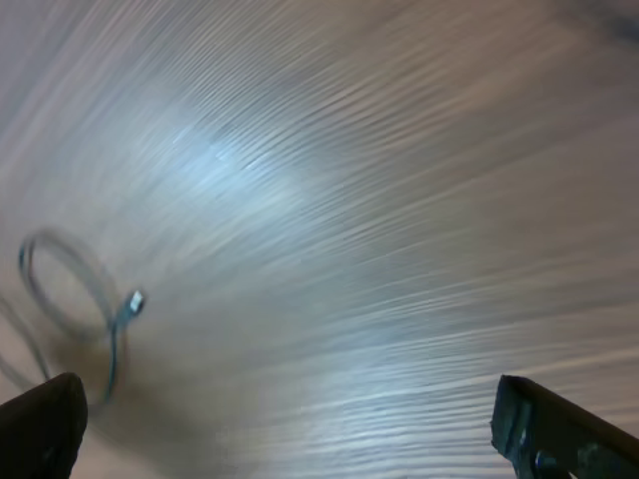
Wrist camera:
> Now find how far the point at <37, 369> is from the point at <234, 200>.
(A) 33.8 cm (B) 66.4 cm (C) 17.2 cm
(A) 33.8 cm
> Measured from the camera, is the point at <60, 68> farther than the point at <237, 413>?
(A) No (B) Yes
(A) No
> Is the camera more than 70 cm away from the point at <37, 369>?
(A) No (B) Yes
(A) No
> Depth difference? the point at <234, 200> vs. the point at <324, 109>.
(A) 8.7 cm (B) 5.9 cm (C) 2.7 cm (D) 4.0 cm
(D) 4.0 cm
> How far away from the viewer does the point at <369, 254> sit?
(A) 10.5 cm (B) 5.1 cm (C) 2.5 cm (D) 21.8 cm
(D) 21.8 cm
